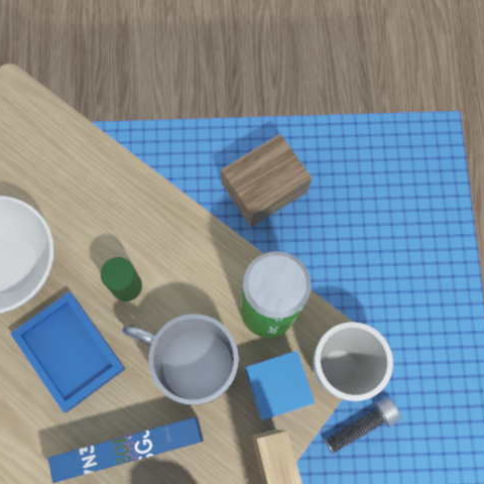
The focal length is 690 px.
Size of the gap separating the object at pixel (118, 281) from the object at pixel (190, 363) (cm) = 3
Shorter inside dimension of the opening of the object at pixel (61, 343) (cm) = 5
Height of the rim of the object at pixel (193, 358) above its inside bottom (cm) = 7
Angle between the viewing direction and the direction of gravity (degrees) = 15
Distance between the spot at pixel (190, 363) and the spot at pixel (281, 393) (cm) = 10
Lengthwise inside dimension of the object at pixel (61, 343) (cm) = 8
